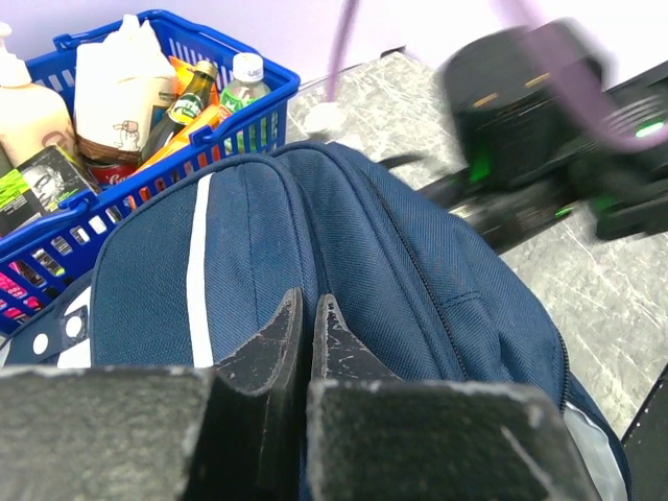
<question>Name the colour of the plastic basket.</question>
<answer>Blue</answer>
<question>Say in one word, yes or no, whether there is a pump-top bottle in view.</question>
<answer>Yes</answer>
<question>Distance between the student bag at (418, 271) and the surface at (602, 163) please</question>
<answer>134 mm.</answer>
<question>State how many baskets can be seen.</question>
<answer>One basket</answer>
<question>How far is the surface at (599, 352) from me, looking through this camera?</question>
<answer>465 mm.</answer>
